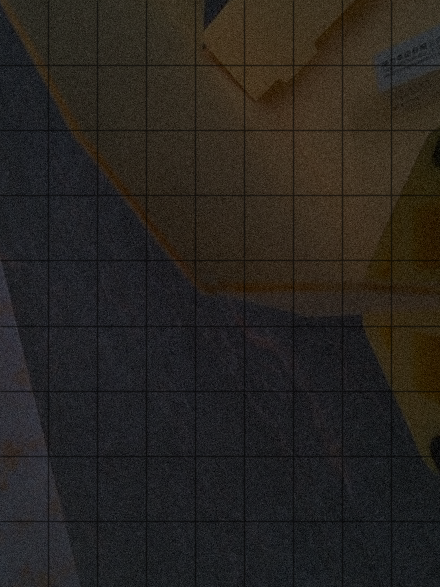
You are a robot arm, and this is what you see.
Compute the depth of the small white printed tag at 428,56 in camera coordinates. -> 14.7cm
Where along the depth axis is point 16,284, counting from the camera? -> 41.0cm
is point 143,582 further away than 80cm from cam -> No
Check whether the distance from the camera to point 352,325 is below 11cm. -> No
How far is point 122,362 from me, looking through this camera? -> 33.5cm
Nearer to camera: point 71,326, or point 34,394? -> Point 71,326
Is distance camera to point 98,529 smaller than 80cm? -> Yes
